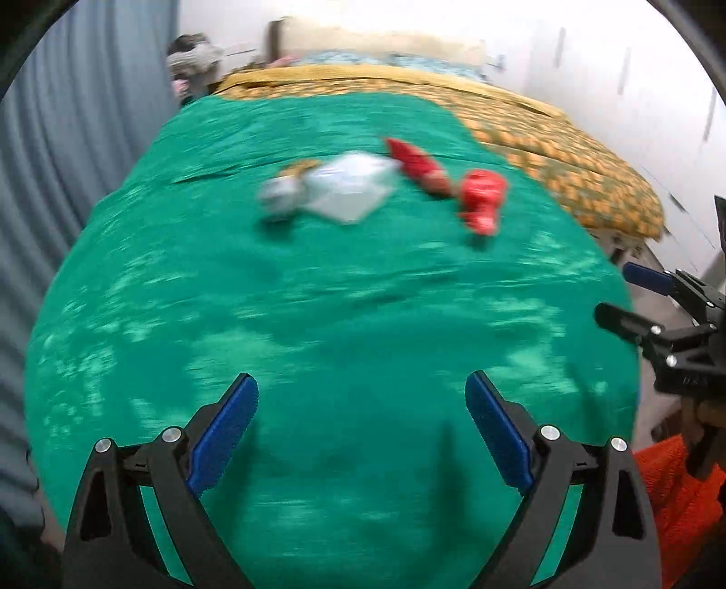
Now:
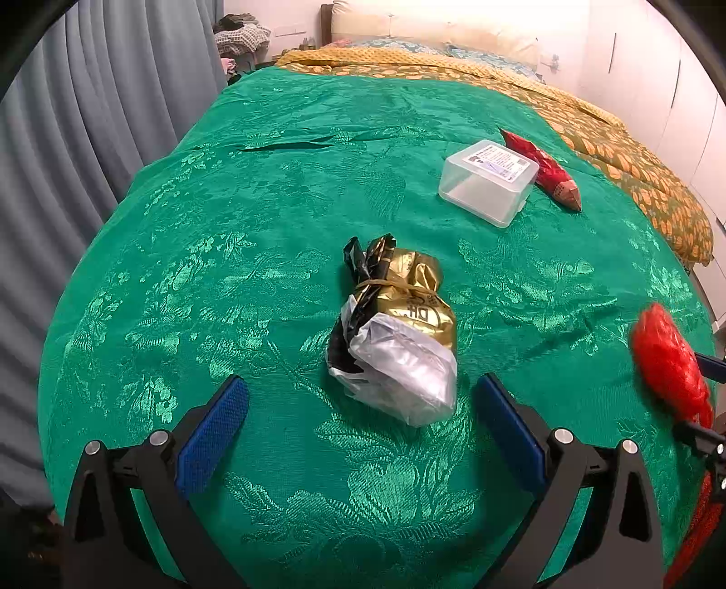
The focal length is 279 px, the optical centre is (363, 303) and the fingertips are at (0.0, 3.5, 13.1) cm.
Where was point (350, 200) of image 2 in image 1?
[237, 217]
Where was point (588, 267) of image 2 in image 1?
[436, 243]
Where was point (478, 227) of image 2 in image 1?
[327, 224]
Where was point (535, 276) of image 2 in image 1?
[367, 256]
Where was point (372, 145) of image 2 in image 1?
[268, 169]
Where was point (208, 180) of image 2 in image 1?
[144, 210]
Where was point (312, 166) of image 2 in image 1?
[217, 193]
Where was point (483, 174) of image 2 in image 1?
[328, 182]
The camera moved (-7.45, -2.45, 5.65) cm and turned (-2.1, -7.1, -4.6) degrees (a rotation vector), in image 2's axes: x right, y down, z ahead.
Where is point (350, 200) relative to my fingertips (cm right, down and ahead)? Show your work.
Same point in image 1: (237, 217)
Lens distortion: too large to triangulate
Depth by eye ≈ 18.7 cm
Right of the camera ≈ -0.9 cm
Down from the camera ≈ -7.3 cm
From the fingertips = (right, down, depth) - fingertips = (-0.9, -7.3, 18.7) - (0.0, 3.5, 13.1) = (-0.9, -10.8, 5.6) cm
Between the fingers? no
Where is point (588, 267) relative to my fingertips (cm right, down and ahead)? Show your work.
Same point in image 1: (436, 243)
Lens distortion: too large to triangulate
Depth by eye ≈ 15.6 cm
Right of the camera ≈ 16.8 cm
Down from the camera ≈ -2.7 cm
From the fingertips = (right, down, depth) - fingertips = (16.8, -2.7, 15.6) - (0.0, 3.5, 13.1) = (16.8, -6.2, 2.5) cm
Between the fingers? no
